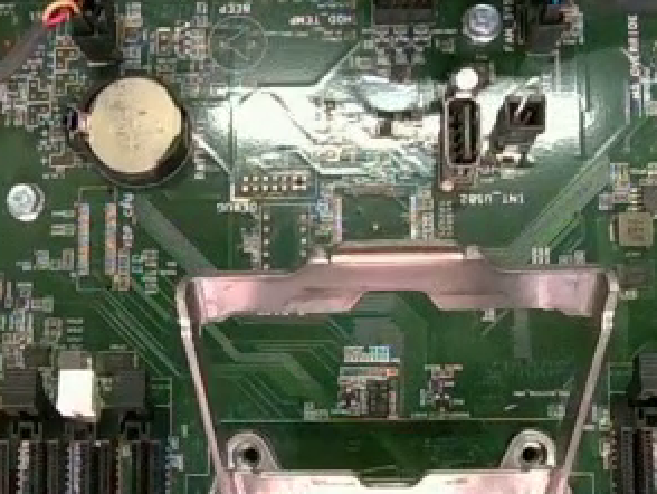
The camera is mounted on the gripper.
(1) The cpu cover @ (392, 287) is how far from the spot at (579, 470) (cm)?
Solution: 5.1cm
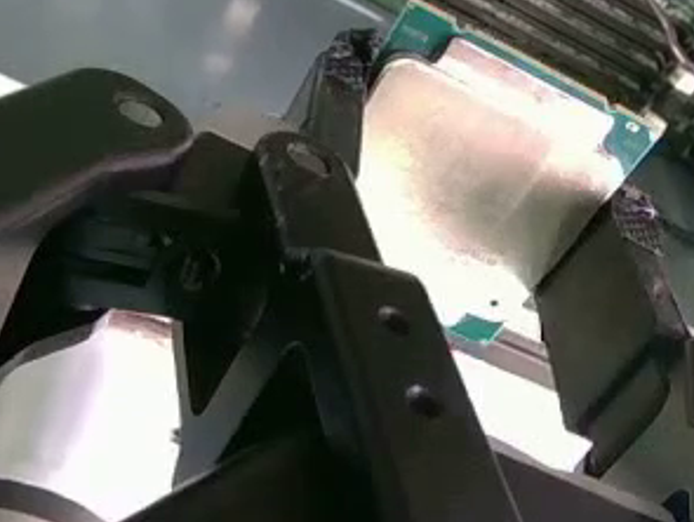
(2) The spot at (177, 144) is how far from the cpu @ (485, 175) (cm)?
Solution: 5.8cm
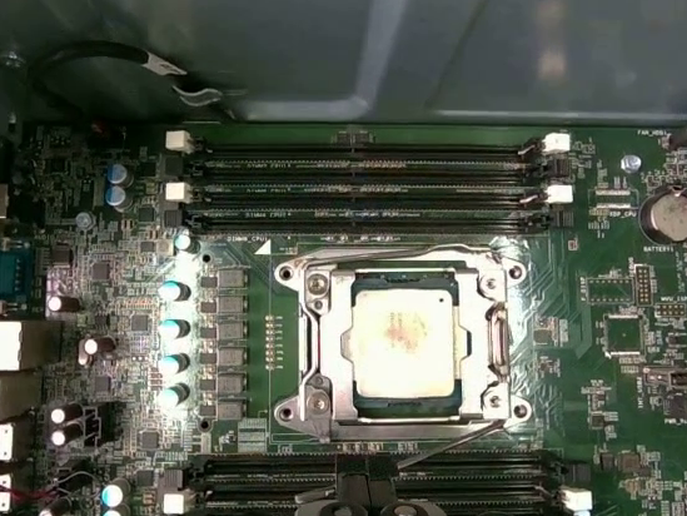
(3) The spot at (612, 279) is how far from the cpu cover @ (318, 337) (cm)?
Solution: 12.5cm
